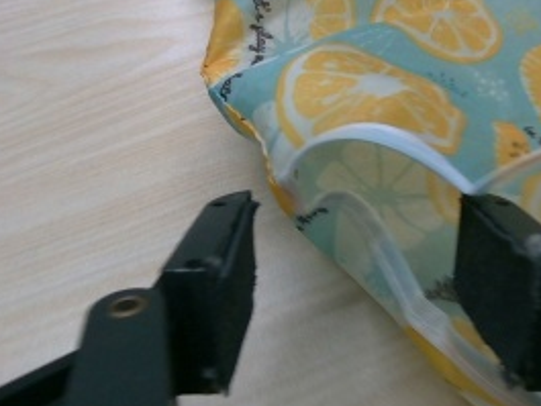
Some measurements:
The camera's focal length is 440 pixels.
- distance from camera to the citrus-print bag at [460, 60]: 16cm.
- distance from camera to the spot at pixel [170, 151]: 18cm.
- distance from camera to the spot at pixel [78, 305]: 15cm.
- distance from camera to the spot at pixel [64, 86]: 20cm.
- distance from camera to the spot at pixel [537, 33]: 16cm.
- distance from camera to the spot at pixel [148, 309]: 7cm.
